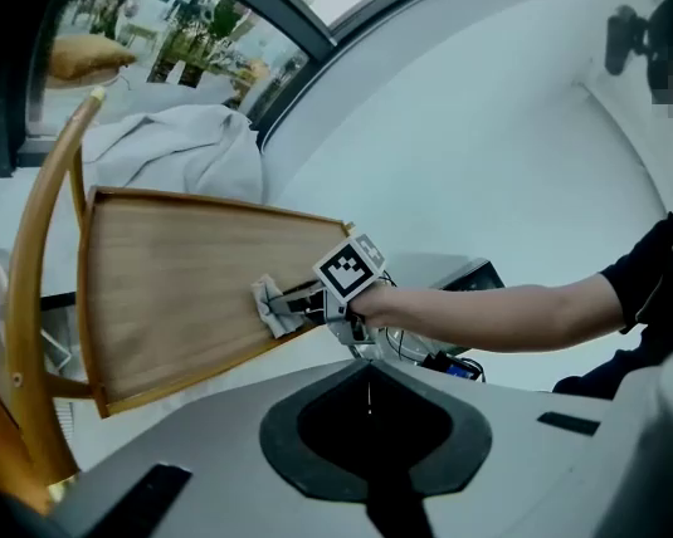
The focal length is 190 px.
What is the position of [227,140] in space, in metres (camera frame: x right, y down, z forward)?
(-0.331, -0.373, 0.466)

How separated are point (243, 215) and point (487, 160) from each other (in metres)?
1.458

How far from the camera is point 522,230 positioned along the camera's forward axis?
90.3 cm

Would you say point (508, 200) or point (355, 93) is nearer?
point (355, 93)

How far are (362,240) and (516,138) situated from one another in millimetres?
1509

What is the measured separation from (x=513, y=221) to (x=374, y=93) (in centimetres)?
121.5

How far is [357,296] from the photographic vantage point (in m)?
0.249

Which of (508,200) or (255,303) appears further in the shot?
(508,200)

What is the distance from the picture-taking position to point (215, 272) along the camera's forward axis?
0.288 m

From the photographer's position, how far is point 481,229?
1061mm

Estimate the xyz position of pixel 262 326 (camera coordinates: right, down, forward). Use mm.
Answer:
(-123, 94, 302)

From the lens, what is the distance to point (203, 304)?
0.251 m

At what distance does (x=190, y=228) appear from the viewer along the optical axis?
0.927 feet

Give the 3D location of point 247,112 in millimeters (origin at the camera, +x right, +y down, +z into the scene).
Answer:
(-425, -699, 689)

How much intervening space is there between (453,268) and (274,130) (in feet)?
4.382

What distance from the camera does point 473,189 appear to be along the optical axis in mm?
1030

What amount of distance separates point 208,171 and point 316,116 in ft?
1.187

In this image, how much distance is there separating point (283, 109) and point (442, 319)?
2.625 ft

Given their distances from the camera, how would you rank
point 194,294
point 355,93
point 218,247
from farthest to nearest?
point 355,93 → point 218,247 → point 194,294

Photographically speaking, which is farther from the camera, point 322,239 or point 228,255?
point 322,239

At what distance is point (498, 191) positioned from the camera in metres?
0.946

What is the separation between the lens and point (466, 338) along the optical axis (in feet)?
0.646

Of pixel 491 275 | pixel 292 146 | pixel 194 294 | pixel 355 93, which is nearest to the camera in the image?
pixel 194 294
